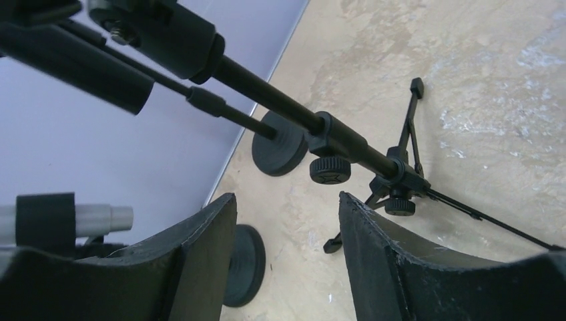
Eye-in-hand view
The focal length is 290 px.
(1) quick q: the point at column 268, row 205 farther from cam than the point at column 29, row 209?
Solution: Yes.
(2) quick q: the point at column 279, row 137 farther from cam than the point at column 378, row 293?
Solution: Yes.
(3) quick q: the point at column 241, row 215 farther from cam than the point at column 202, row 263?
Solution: Yes.
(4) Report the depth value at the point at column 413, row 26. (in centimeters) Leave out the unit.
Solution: 32.3
